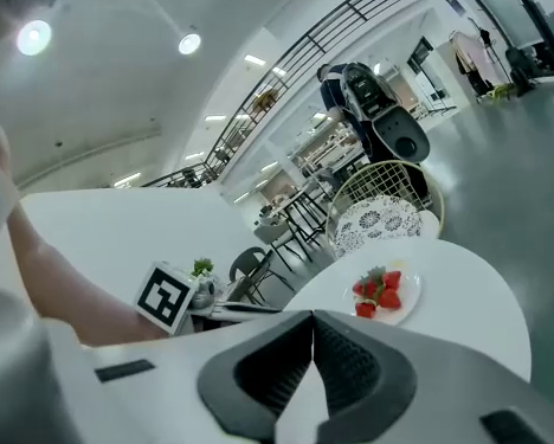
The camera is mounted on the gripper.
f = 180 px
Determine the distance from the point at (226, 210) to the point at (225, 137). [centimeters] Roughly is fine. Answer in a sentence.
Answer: I get 295 centimeters.
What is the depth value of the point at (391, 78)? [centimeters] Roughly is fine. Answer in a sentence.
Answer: It's roughly 403 centimeters from the lens.
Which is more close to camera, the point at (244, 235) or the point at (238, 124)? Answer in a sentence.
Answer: The closer one is the point at (244, 235).
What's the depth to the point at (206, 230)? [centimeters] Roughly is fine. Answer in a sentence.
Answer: Its depth is about 356 centimeters.
